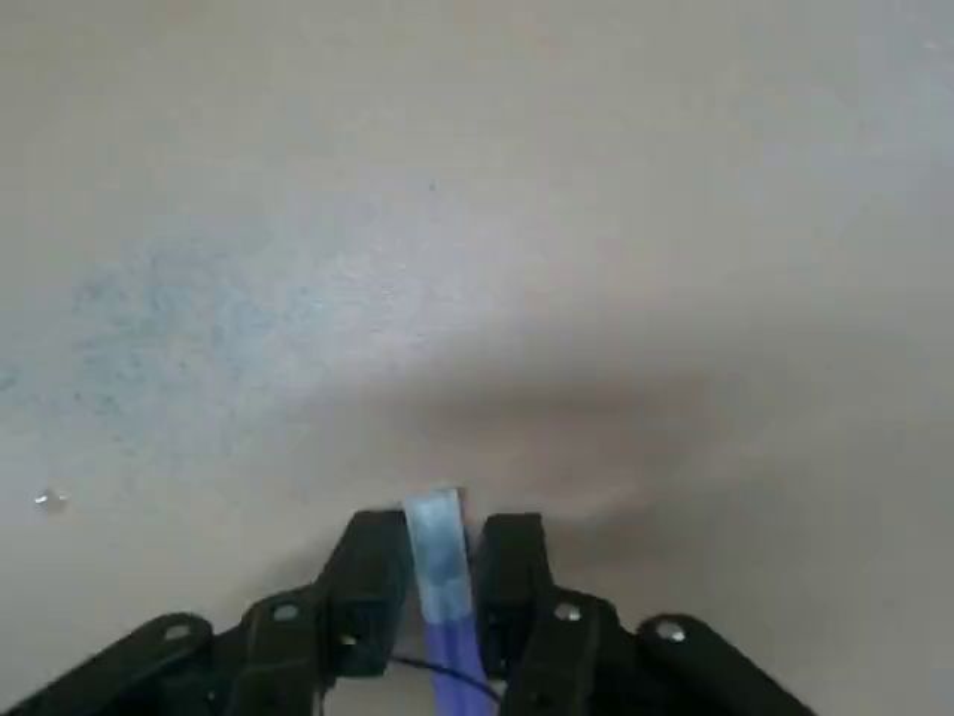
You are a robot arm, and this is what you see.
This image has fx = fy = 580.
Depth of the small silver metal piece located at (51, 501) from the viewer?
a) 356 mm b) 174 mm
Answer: b) 174 mm
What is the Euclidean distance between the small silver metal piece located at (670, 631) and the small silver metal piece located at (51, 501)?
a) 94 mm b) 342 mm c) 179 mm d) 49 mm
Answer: c) 179 mm
